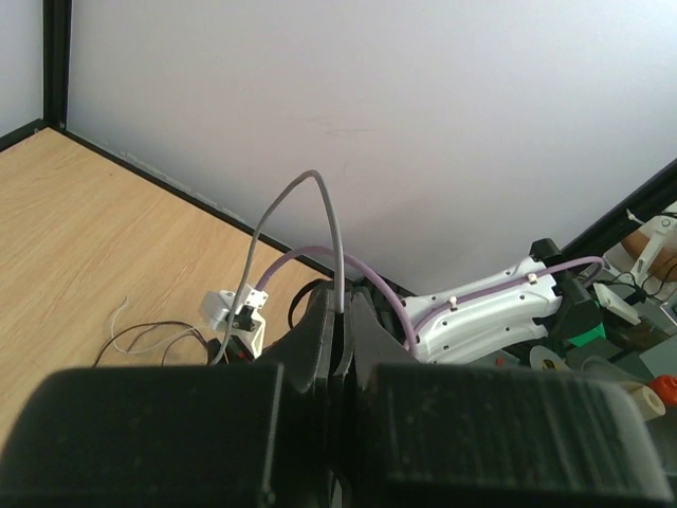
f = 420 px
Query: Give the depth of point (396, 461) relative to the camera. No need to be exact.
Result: 32 mm or so.
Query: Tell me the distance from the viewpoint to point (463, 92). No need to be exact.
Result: 652 mm or so.
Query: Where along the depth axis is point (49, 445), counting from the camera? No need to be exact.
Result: I'd estimate 31 mm.
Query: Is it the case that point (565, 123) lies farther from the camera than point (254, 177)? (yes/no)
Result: no
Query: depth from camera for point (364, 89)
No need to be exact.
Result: 682 mm, roughly.
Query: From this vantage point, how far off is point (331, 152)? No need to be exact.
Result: 771 mm or so.
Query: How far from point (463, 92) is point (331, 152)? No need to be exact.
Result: Looks like 252 mm.
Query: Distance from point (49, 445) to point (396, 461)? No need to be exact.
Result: Approximately 26 mm.
